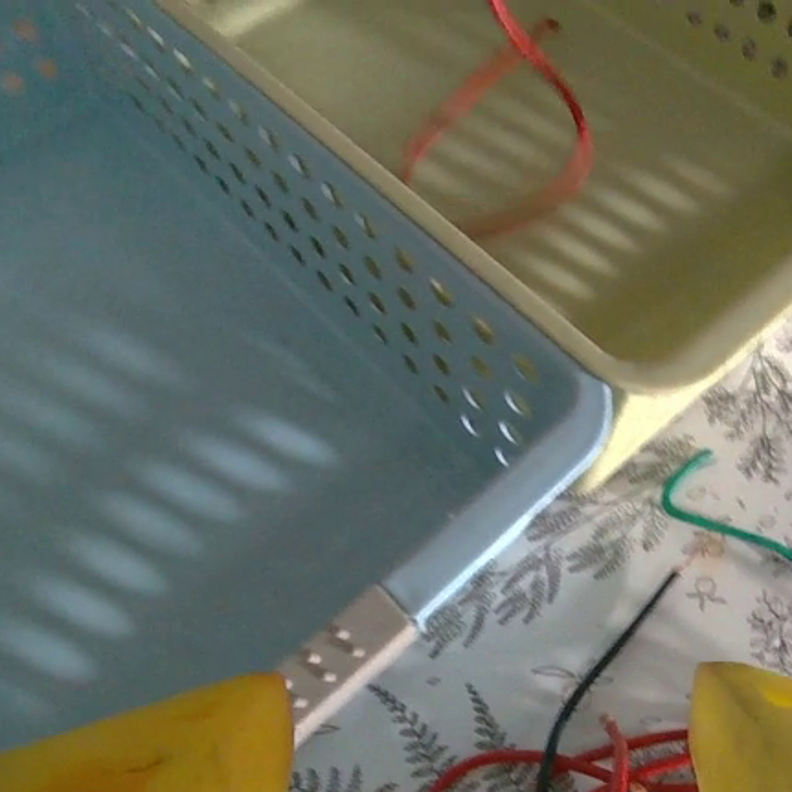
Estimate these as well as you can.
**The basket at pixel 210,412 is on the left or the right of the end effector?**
left

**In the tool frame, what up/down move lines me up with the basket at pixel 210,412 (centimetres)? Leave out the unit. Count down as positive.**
2.4

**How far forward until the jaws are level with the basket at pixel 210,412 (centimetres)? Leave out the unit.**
15.1

